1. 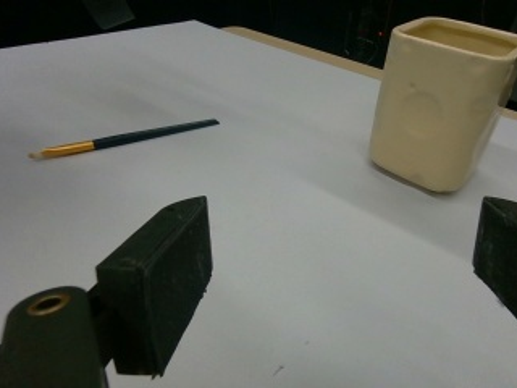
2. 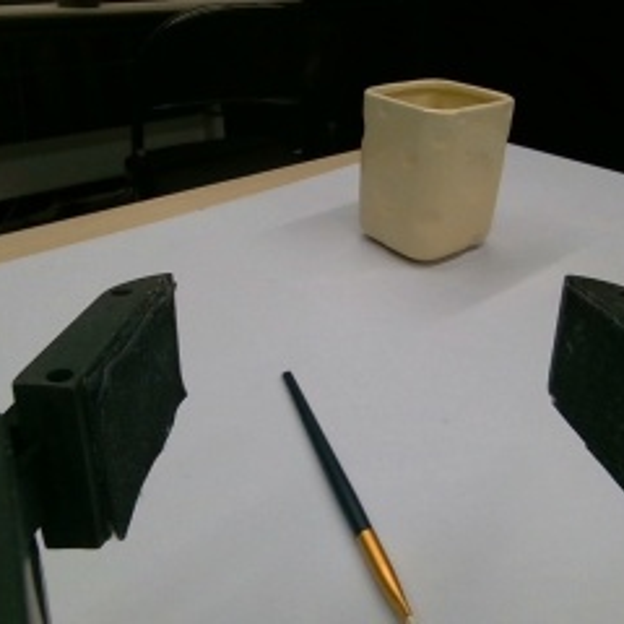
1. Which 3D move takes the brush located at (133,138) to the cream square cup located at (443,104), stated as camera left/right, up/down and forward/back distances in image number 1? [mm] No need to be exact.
right by 241, up by 12, back by 68
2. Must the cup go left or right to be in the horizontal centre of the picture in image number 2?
left
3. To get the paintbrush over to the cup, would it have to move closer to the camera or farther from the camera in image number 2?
farther
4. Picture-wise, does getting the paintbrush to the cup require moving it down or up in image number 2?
up
